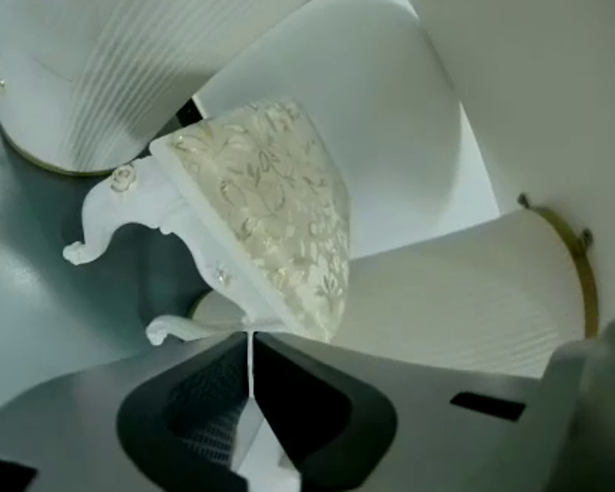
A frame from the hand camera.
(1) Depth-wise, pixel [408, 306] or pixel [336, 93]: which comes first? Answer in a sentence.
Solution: It looks like pixel [408, 306] is nearer.
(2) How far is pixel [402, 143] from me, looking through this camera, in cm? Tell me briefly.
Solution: Depth: 52.6 cm.
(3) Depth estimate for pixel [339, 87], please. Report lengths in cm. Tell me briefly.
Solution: 48.4 cm.
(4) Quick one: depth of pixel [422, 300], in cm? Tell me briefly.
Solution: About 29.1 cm from the camera.
